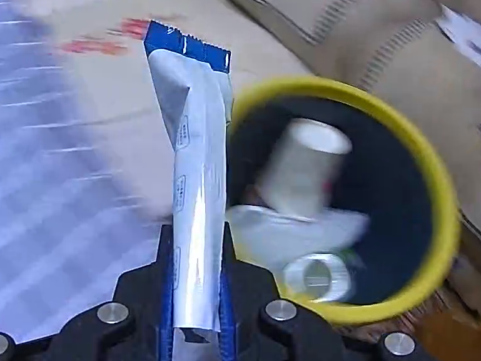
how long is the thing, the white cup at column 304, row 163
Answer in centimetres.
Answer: About 10.0 cm, I think.
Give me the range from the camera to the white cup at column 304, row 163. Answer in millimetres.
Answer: The white cup at column 304, row 163 sits about 352 mm away.
